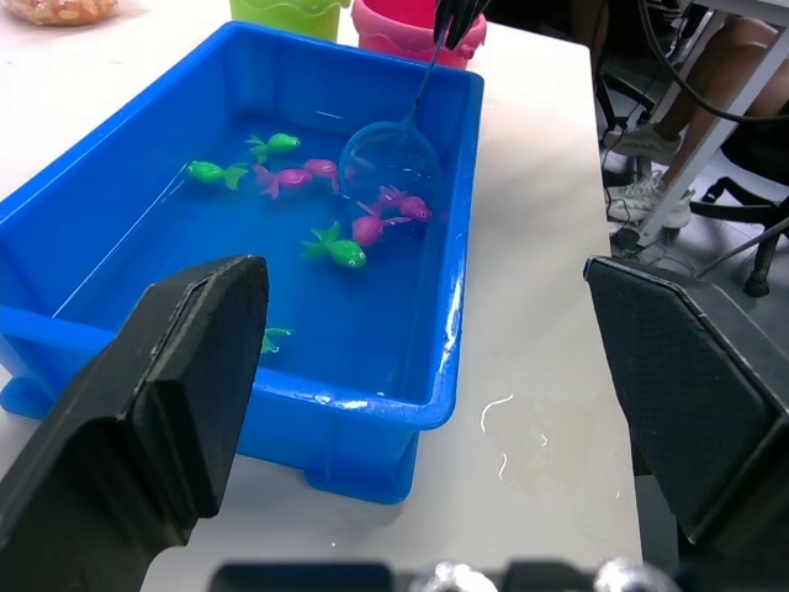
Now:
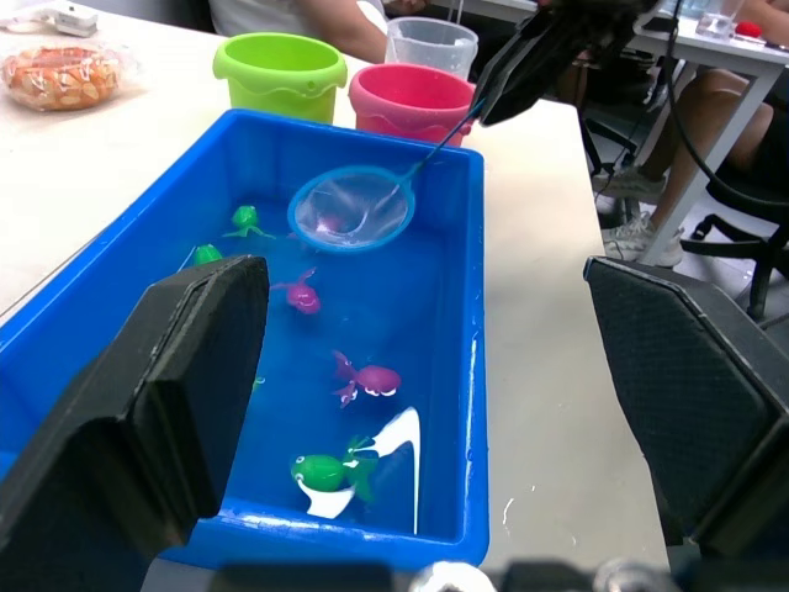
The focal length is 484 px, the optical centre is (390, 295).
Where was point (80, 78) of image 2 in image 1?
out of view
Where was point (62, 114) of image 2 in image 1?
[60, 29]
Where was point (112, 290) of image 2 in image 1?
[109, 188]
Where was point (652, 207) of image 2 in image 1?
[665, 167]
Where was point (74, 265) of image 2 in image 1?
[70, 157]
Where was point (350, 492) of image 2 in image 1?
hidden
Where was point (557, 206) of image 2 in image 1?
[561, 145]
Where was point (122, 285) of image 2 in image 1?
[119, 185]
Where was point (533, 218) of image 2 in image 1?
[534, 154]
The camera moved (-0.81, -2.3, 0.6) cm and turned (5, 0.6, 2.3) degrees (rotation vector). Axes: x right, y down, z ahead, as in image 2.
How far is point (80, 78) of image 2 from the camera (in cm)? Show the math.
Match in image 1: out of view, so can't triangulate
Depth ~ 45.5 cm
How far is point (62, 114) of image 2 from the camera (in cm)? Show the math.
Match in image 1: (60, 29)
Lens distortion: small
Without the rotation = (60, 29) rotated by (-5, -0.6, -2.3) degrees = (57, 93)
Parallax in y = 93 - 114 = -21 px
Pixels from centre = 93 - 295 = -202 px
Depth = (focal length * move down - pixels from centre * move ahead) / parallax = (484 * (-2.3) - (-202) * 0.6) / (-21) = (-1113.2 - (-121.2)) / (-21) = -992 / (-21) = 47.2 cm
